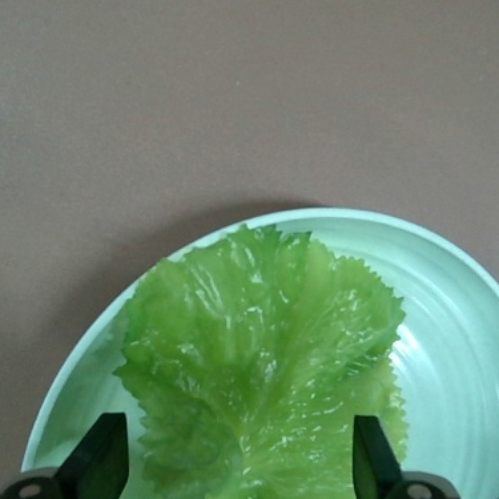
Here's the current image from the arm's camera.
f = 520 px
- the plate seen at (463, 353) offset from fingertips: Right: 8.7 cm / up: 2.1 cm / forward: 4.2 cm
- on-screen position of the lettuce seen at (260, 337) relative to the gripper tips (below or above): Above
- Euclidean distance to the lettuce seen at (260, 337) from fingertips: 4.6 cm
